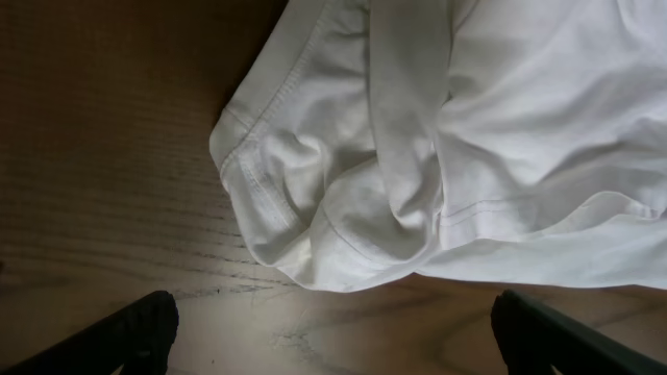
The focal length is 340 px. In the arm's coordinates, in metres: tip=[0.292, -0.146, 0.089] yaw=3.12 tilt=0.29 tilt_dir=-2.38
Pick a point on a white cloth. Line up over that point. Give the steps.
White cloth: pixel (439, 139)
Where the gripper would land: (297, 203)
Offset right in the picture: about 0.074 m
Offset up in the picture: about 0.038 m
Picture right, in the arm's axes = (cos(yaw), sin(yaw)) = (cos(3.12), sin(3.12)) = (-1.000, 0.022)
Picture up, in the arm's axes = (-sin(yaw), cos(yaw)) = (-0.022, -1.000)
Move = offset right * picture right + offset up * picture up = 0.074 * (-1.000, 0.022) + 0.038 * (-0.022, -1.000) = (-0.075, -0.036) m
Target = tip + move = (0.292, -0.146) + (-0.075, -0.036) = (0.217, -0.182) m
Distance to move = sqrt((-0.075)^2 + (-0.036)^2) = 0.083 m
Lined up already (within 0.02 m)? 0.083 >= 0.02, so no
